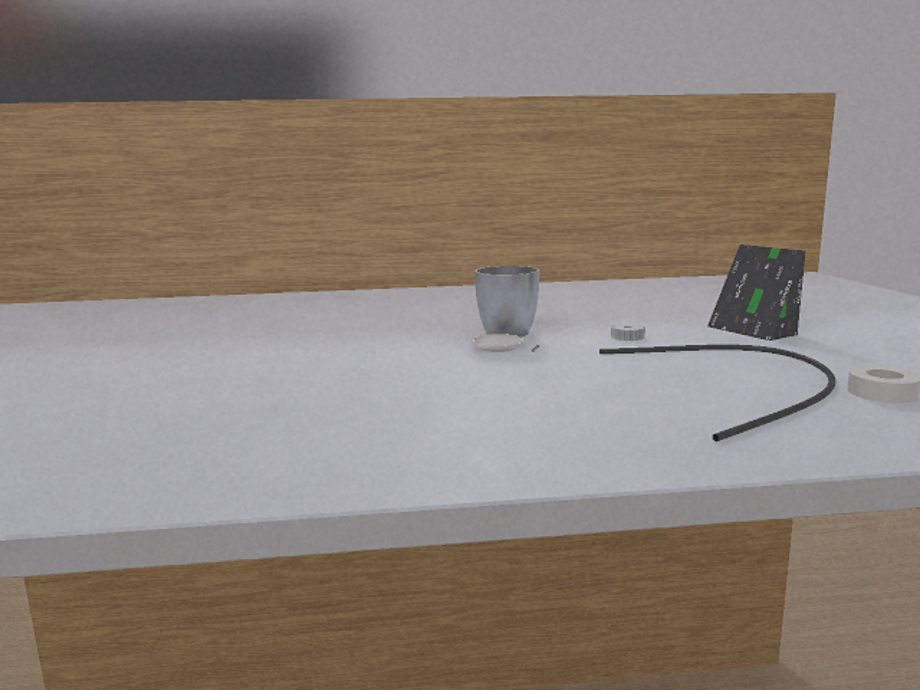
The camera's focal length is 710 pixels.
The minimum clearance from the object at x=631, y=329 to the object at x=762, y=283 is 109 mm.
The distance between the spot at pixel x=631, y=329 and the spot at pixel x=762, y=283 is 186 mm.
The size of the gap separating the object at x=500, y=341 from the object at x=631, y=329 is 124 mm.
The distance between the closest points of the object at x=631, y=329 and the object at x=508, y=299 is 101 mm.
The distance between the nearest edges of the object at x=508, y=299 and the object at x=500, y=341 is 15 mm.
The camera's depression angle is 14 deg.
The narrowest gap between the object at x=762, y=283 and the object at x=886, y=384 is 183 mm.
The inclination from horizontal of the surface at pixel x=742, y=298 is 63 deg.
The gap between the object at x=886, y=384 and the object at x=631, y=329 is 260 mm.
